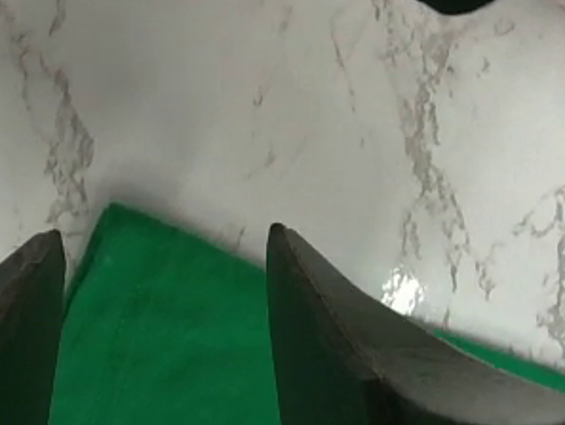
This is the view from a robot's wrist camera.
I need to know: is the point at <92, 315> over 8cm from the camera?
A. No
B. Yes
B.
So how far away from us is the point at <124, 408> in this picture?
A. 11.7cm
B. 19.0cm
B.
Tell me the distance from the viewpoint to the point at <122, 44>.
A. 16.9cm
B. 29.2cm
A.
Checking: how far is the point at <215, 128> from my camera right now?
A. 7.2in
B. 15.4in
A.
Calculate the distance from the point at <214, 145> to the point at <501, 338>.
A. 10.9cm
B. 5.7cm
A.
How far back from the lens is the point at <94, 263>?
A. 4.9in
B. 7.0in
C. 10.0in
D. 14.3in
B.
